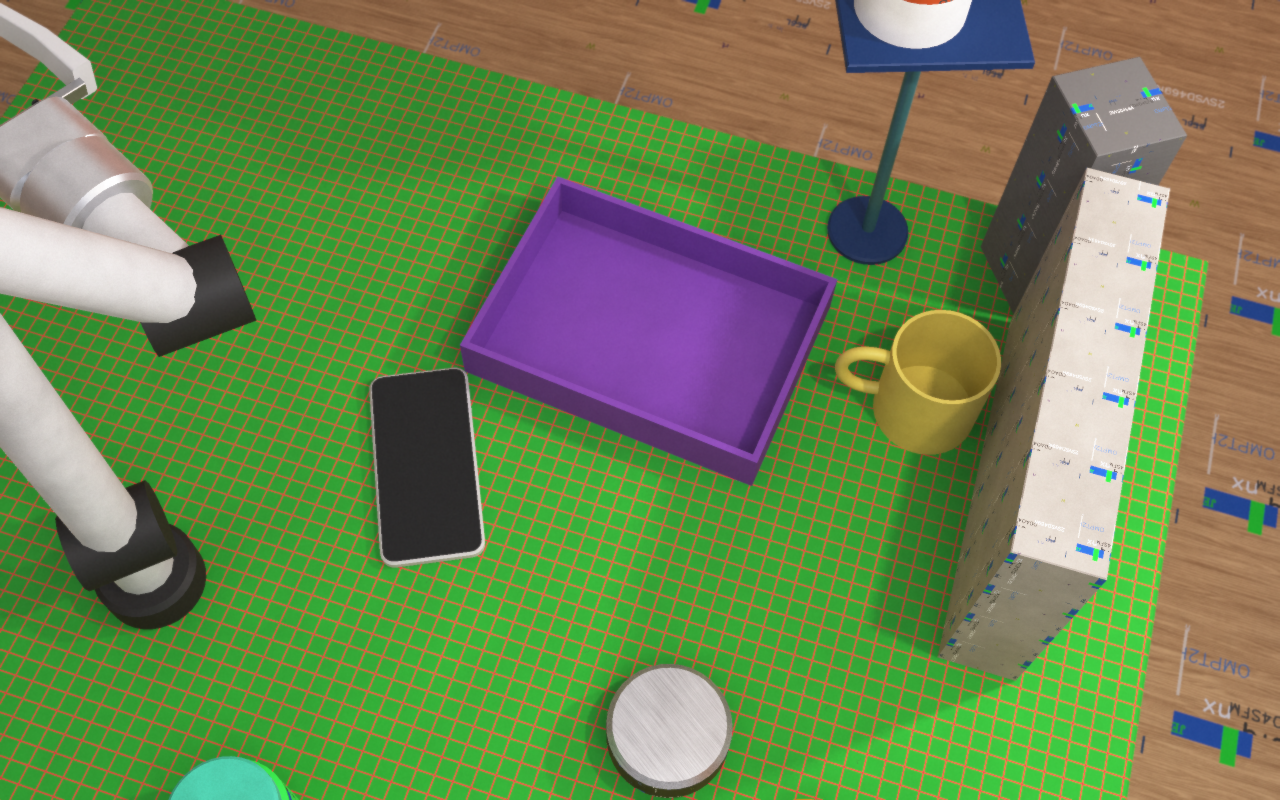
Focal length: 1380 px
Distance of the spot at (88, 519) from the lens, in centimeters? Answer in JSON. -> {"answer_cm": 85.1}
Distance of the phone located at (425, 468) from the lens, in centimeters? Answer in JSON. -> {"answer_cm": 103.6}
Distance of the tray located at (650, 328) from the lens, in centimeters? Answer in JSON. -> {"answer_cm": 110.4}
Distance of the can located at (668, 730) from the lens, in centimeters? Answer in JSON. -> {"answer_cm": 92.0}
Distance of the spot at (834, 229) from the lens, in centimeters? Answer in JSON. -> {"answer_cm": 114.7}
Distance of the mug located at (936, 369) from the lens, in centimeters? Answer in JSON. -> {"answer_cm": 109.0}
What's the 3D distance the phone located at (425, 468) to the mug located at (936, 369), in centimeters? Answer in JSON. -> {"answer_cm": 40.7}
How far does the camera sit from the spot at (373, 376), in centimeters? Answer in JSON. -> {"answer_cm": 108.2}
